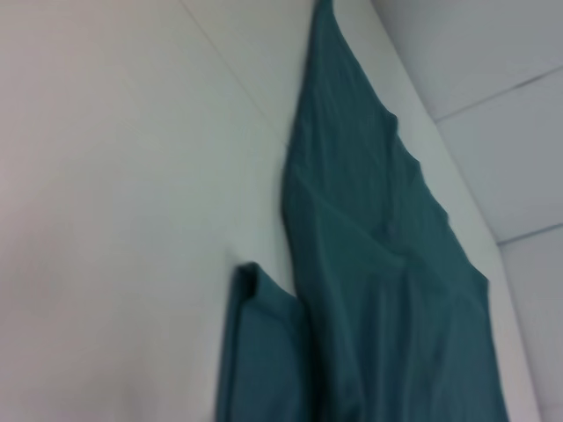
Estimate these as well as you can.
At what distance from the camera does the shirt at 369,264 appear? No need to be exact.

42 cm

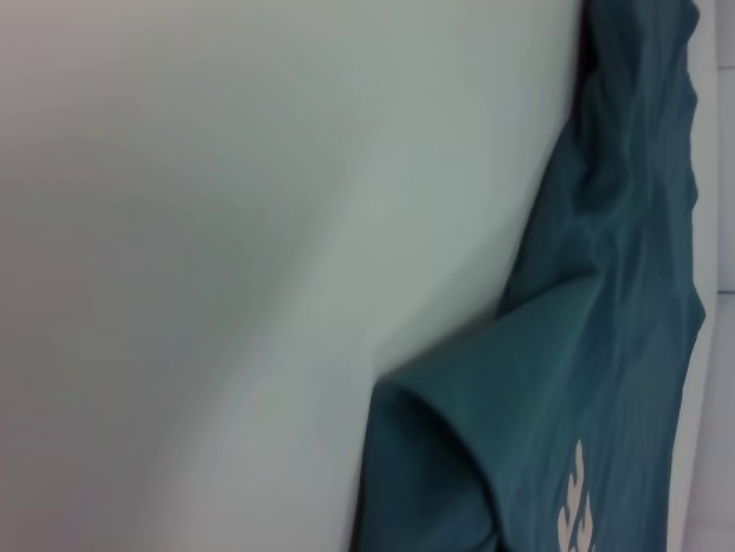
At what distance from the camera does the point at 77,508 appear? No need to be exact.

11 cm

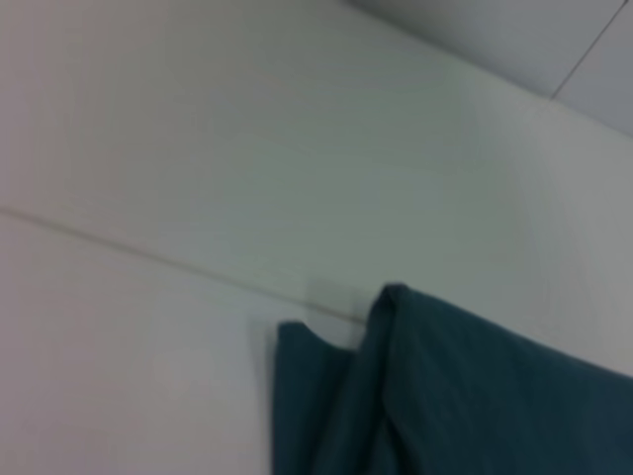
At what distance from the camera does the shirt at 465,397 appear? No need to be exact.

29 cm

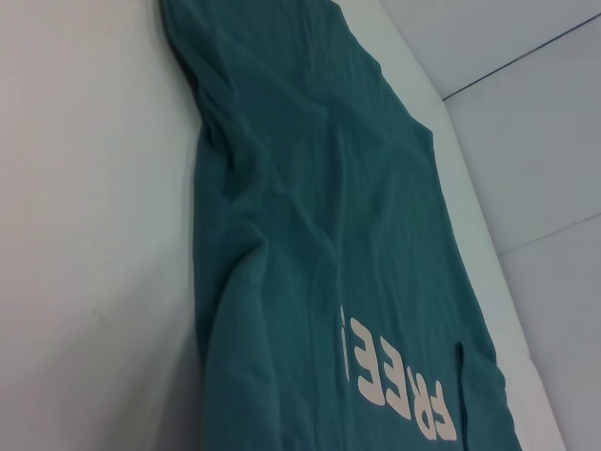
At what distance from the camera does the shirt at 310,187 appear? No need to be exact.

41 cm

